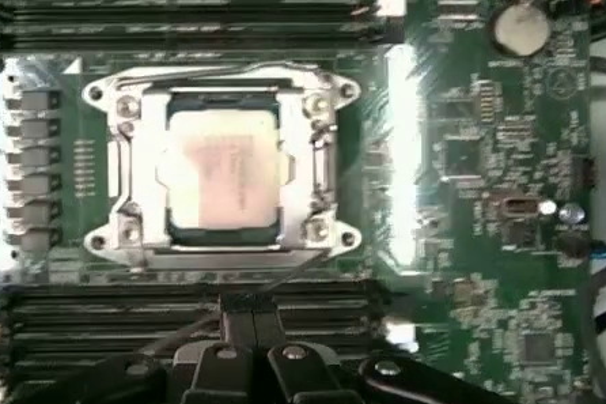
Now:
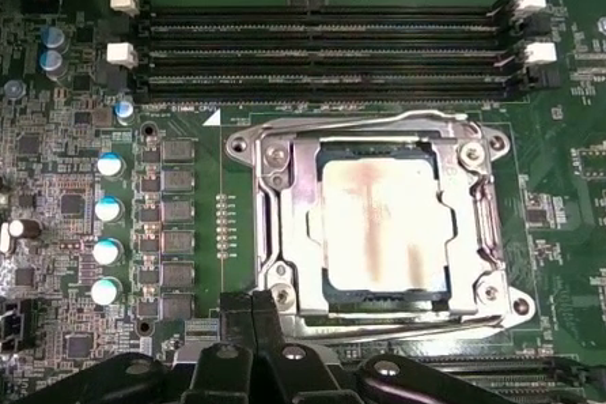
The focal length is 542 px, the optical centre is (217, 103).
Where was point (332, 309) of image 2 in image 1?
[174, 243]
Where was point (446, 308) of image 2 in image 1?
[277, 242]
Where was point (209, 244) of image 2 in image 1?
[69, 184]
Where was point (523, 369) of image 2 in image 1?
[341, 291]
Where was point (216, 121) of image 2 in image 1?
[76, 69]
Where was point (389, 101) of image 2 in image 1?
[246, 48]
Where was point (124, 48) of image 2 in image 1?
out of view
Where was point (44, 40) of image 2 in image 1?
out of view
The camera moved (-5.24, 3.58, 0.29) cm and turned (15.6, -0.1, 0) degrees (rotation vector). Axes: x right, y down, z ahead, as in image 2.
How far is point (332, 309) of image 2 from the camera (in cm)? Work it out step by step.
In image 1: (174, 243)
Lens distortion: small
With the camera's turn undone = (174, 243) rotated by (-15.6, 0.1, 0) degrees = (170, 417)
Parallax in x = 170 - 332 = -162 px
Pixels from centre = 170 - 217 = -47 px
Depth = (focal length × move right - pixels from centre × move ahead) / parallax = (542 × (-5.24) - (-47) × 0.29) / (-162) = (-2840.08 - (-13.63)) / (-162) = -2826.45 / (-162) = 17.4 cm
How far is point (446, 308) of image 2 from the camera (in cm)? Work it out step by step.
In image 1: (277, 242)
Lens distortion: small
With the camera's turn undone = (277, 242) rotated by (-15.6, 0.1, 0) degrees = (285, 416)
Parallax in x = 285 - 446 = -161 px
Pixels from centre = 285 - 217 = 68 px
Depth = (focal length × move right - pixels from centre × move ahead) / parallax = (542 × (-5.24) - 68 × 0.29) / (-161) = (-2840.08 - 19.72) / (-161) = -2859.8 / (-161) = 17.8 cm
